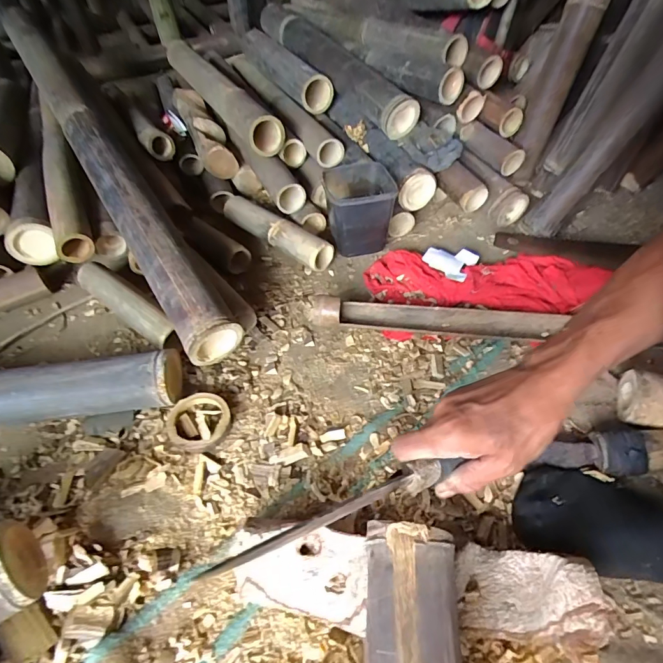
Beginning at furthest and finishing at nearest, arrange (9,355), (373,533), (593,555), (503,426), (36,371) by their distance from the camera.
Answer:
(9,355), (36,371), (593,555), (373,533), (503,426)

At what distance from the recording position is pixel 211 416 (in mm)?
550

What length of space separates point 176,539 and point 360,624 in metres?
0.22

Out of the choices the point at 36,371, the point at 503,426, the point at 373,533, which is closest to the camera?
the point at 503,426

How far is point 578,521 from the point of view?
42.4 centimetres

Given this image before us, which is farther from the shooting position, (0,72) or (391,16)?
(0,72)

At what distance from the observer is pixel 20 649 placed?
39.2 centimetres

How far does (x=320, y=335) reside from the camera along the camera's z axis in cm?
64.9

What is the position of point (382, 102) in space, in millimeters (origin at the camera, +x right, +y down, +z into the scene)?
(92, -414, 766)

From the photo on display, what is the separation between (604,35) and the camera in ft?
2.67

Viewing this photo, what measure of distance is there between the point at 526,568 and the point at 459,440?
0.548ft

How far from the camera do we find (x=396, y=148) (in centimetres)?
78.2

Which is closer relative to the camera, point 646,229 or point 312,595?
point 312,595

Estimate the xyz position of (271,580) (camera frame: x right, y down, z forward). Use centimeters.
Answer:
(-5.6, 23.0, 39.1)

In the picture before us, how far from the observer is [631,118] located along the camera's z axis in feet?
1.94

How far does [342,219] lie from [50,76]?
637 mm

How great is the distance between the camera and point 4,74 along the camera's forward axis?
1211 millimetres

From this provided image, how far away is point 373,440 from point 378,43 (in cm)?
81.1

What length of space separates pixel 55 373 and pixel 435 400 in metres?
0.48

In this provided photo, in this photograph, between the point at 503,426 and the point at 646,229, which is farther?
the point at 646,229

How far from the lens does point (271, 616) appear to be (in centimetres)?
41.4

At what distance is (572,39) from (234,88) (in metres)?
0.61

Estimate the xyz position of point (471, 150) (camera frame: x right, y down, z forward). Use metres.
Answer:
(0.267, -0.346, 0.809)
